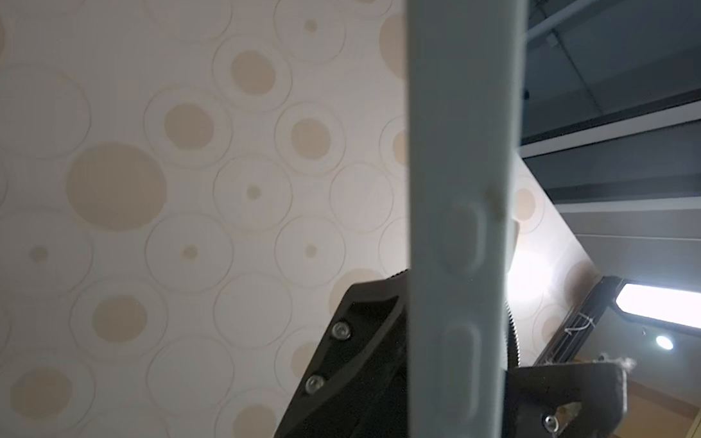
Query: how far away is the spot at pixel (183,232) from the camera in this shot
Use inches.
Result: 25 inches.
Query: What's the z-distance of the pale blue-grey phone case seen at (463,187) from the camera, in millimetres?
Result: 45 millimetres.
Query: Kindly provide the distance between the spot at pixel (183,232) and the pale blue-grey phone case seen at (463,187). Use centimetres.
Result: 64 centimetres.
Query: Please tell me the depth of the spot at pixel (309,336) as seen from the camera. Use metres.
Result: 0.68 metres.
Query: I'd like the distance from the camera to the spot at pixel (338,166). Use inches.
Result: 27 inches.
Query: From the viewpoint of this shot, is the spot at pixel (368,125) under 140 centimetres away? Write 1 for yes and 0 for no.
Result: 1
